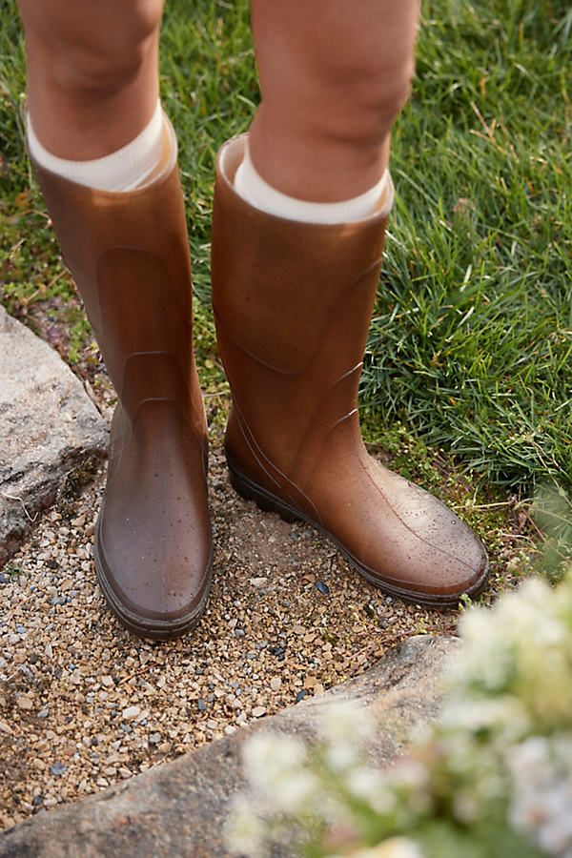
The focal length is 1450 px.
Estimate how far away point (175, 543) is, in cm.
128.5
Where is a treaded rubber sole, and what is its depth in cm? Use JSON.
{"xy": [354, 561], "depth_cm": 134.3}
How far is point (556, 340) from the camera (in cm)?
153.7
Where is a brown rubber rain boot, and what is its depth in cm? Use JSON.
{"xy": [149, 395], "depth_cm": 127.3}
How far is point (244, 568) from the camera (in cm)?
136.4
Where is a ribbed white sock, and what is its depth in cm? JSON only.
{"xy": [305, 207], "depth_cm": 112.8}
